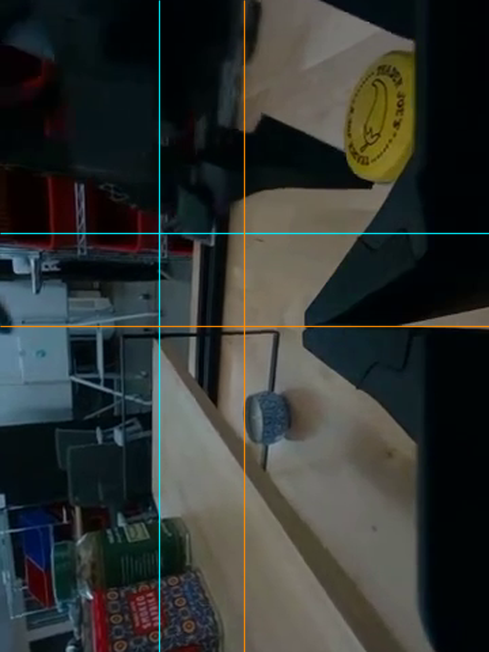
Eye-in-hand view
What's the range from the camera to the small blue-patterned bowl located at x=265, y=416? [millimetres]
The camera is 496 millimeters from the small blue-patterned bowl located at x=265, y=416.
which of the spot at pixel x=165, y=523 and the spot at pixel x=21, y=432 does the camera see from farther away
Farther: the spot at pixel x=21, y=432
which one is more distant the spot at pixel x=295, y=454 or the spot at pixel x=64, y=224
The spot at pixel x=64, y=224, it's more distant.
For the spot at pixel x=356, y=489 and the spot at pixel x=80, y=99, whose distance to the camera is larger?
The spot at pixel x=356, y=489 is the more distant one.
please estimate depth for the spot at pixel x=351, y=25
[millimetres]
Approximately 395 millimeters.
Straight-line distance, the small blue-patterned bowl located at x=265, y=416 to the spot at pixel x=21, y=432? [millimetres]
It comes to 3692 millimeters.
